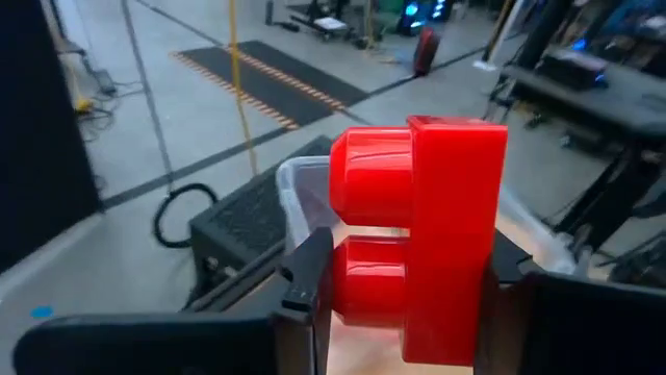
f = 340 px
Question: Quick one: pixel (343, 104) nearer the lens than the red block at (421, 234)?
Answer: nope

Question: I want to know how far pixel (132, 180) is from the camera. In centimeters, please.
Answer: It's roughly 165.0 cm from the lens.

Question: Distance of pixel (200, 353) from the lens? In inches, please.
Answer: Pixel (200, 353) sits about 1.5 in away.

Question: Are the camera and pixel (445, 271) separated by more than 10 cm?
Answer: nope

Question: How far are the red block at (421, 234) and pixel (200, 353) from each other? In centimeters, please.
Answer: Around 5.7 cm, point to point.

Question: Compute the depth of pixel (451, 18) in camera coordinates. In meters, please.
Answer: Estimated at 4.776 m.

